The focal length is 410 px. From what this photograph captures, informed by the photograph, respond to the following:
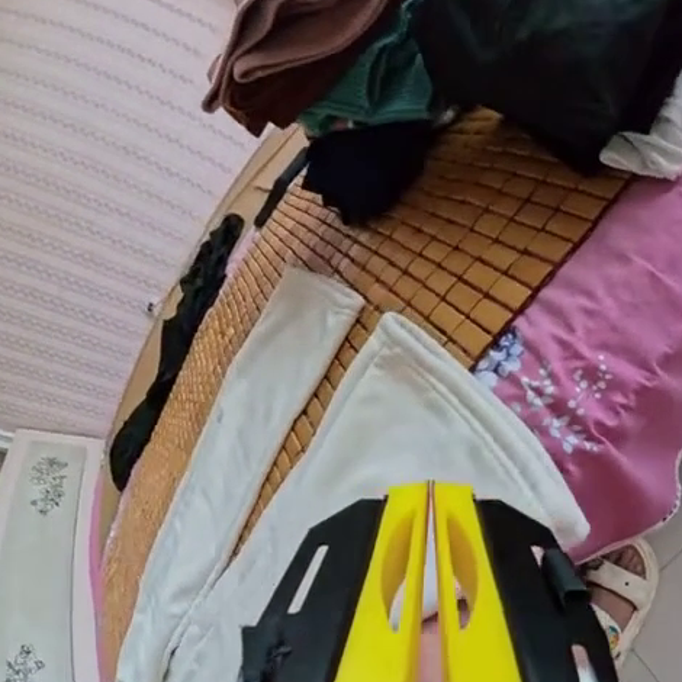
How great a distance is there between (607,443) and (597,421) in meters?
0.022

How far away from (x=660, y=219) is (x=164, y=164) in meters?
2.076

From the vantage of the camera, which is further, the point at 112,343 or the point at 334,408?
the point at 112,343

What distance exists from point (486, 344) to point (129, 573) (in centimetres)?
114.4

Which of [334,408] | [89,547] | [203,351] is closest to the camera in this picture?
[334,408]

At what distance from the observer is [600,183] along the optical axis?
0.302 metres

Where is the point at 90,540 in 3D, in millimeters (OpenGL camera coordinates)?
(-1212, -795, -1576)

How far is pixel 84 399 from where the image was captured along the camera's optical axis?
2144 millimetres

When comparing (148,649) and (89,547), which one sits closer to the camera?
(148,649)

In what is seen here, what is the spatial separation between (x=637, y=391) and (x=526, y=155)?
276 mm

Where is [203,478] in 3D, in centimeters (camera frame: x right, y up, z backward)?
(-23.7, -21.4, -64.7)

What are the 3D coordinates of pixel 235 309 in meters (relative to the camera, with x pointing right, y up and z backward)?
(-0.231, 0.075, -0.915)

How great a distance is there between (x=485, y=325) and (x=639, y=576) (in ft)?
1.767

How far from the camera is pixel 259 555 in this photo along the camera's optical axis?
0.412m

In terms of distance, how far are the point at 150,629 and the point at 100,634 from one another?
3.049 ft

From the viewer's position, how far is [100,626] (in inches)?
45.60

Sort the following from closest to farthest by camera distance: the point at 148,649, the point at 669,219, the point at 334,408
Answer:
1. the point at 669,219
2. the point at 334,408
3. the point at 148,649

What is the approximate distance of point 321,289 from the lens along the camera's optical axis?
1.816ft

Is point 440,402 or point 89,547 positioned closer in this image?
point 440,402

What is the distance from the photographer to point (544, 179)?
35.6 cm

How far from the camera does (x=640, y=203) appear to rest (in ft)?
0.875

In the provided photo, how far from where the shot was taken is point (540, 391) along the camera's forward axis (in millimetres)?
267

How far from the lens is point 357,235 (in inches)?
23.38
